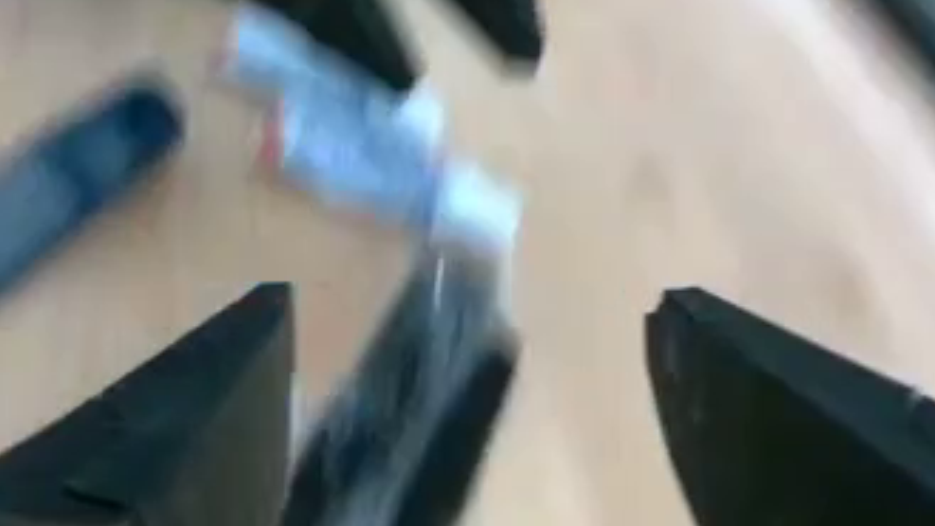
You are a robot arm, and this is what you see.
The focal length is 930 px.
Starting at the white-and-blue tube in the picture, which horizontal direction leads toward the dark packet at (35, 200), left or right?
Left
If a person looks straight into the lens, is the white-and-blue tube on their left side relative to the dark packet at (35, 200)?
Yes
